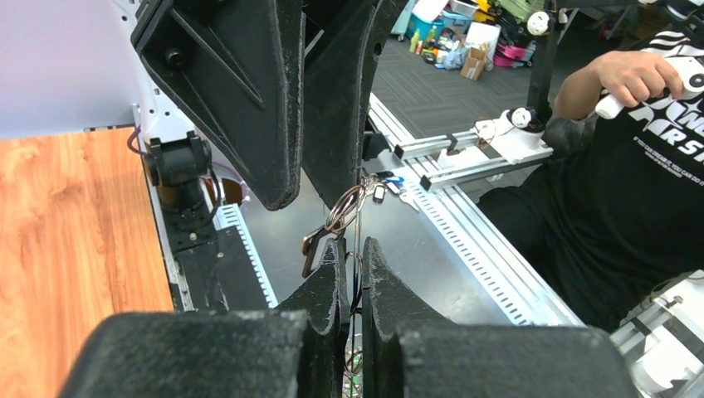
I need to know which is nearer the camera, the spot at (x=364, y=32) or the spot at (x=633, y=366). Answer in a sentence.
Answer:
Between the spot at (x=364, y=32) and the spot at (x=633, y=366), the one closer to the camera is the spot at (x=364, y=32).
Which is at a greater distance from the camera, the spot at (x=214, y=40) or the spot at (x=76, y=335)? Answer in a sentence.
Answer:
Of the spot at (x=214, y=40) and the spot at (x=76, y=335), the more distant from the viewpoint is the spot at (x=76, y=335).
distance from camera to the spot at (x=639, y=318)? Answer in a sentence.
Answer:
The distance from the camera to the spot at (x=639, y=318) comes out to 63.2 centimeters.
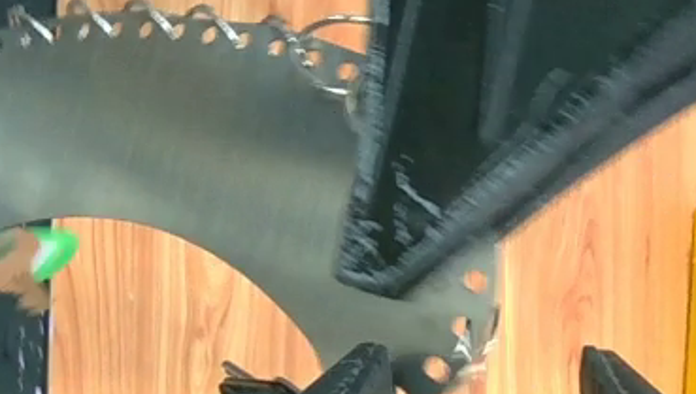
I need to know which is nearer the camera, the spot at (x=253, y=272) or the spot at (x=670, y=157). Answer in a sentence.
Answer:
Between the spot at (x=253, y=272) and the spot at (x=670, y=157), the one closer to the camera is the spot at (x=253, y=272).
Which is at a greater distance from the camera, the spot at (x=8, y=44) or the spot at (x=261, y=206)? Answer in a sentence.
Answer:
Of the spot at (x=8, y=44) and the spot at (x=261, y=206), the more distant from the viewpoint is the spot at (x=8, y=44).
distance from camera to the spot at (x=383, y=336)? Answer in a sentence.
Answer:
The distance from the camera to the spot at (x=383, y=336) comes out to 15.2 centimeters.
